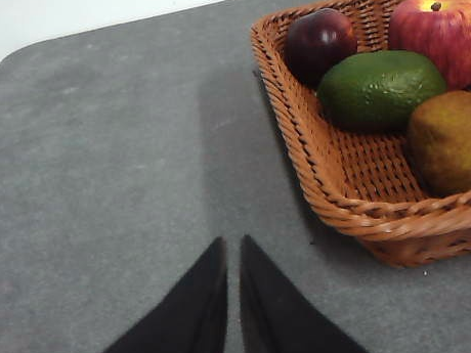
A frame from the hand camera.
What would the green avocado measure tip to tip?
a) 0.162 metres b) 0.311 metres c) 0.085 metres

c)

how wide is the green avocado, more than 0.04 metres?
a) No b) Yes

b)

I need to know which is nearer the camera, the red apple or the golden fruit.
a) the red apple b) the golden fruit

b)

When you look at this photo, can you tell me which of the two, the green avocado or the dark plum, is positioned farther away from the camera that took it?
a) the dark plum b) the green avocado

a)

